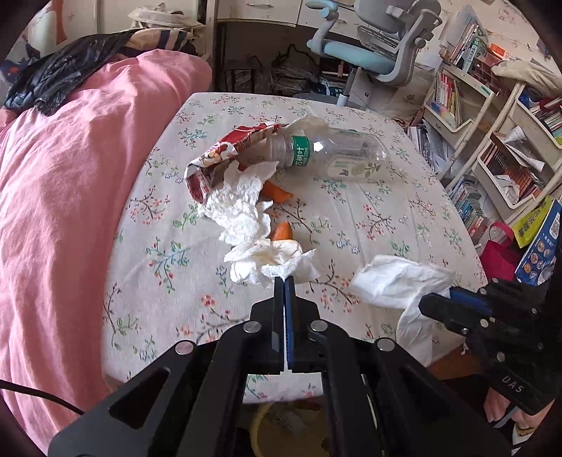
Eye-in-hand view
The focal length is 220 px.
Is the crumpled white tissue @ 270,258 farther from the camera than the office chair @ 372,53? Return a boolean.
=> False
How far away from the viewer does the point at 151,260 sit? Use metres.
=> 0.173 m
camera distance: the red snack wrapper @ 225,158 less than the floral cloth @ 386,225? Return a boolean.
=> True
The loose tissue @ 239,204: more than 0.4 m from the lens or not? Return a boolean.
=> False
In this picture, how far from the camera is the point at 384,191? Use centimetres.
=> 28.3 cm
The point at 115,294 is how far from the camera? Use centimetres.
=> 14.5 cm
